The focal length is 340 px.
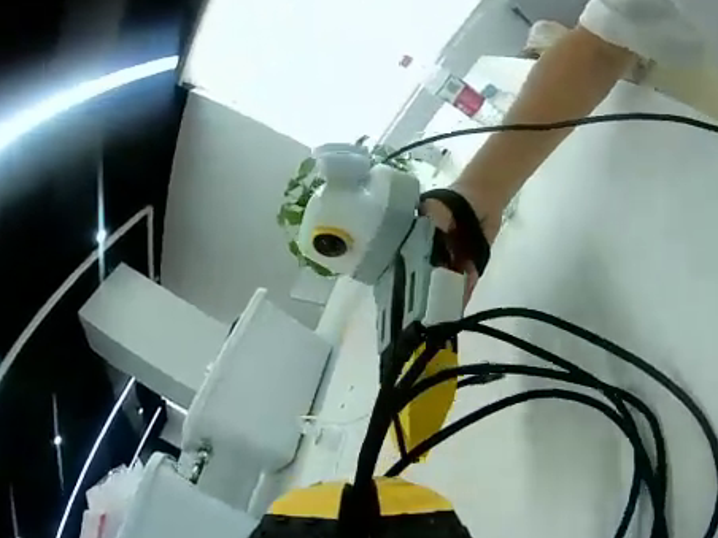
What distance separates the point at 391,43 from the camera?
195.9cm

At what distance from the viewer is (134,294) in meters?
2.65

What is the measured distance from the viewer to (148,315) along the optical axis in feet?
8.55

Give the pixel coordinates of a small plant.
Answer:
(296,208)

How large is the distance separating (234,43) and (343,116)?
1134mm

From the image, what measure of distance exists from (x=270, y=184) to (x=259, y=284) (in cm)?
124.3

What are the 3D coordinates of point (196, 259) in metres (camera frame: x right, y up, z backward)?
(-1.935, 0.162, -3.662)

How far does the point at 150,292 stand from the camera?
2.75 metres

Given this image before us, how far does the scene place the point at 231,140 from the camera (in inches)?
104.67

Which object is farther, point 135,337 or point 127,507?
point 135,337

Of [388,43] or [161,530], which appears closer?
[161,530]

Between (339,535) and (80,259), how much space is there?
3449mm

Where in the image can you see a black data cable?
(644, 470)

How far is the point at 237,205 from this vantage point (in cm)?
305.5

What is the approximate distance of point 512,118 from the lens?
0.25 m

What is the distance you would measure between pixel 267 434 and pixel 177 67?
3.02 metres

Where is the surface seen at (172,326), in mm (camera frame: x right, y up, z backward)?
(-1700, -469, -2669)

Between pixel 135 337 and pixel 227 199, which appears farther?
pixel 227 199

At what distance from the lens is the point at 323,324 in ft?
3.95
